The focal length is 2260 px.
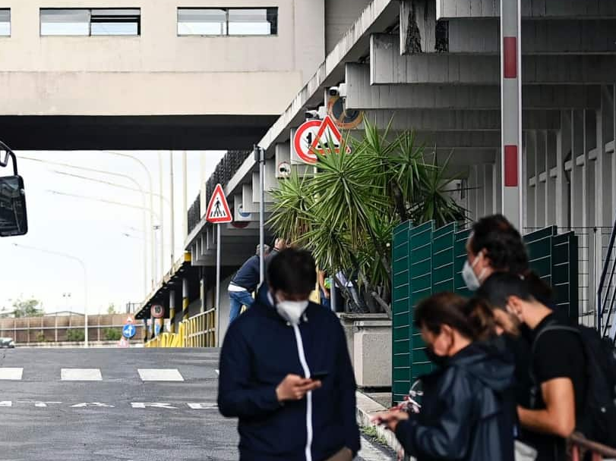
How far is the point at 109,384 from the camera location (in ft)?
115

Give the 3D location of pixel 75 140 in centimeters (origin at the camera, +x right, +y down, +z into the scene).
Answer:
(-621, -241, 6035)

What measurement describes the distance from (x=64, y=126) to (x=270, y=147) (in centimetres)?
1157

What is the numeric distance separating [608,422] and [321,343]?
1.43 meters

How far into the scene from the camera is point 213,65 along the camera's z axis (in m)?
56.0

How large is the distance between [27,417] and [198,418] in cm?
209

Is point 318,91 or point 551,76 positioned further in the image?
point 318,91

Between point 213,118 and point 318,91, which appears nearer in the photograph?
point 318,91

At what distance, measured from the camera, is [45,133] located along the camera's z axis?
2288 inches

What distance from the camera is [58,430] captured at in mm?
25299

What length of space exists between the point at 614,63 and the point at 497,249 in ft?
61.8

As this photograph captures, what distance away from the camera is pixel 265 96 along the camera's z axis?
5525 centimetres

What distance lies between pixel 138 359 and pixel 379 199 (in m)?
13.5

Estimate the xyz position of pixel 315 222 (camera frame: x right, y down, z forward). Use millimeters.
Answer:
(108, -114, 32556)

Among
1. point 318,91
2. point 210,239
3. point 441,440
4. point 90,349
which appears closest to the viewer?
point 441,440

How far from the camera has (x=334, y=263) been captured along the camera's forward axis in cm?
3245

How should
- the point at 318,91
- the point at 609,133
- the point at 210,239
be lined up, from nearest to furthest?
the point at 609,133
the point at 318,91
the point at 210,239

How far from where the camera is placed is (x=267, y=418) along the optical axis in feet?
29.8

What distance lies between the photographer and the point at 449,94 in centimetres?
3097

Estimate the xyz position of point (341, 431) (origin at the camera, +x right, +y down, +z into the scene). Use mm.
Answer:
(136, 818, 9156)

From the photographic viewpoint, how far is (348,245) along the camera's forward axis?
32434 mm

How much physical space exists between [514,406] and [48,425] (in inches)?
724

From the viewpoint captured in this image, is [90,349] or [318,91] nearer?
[318,91]
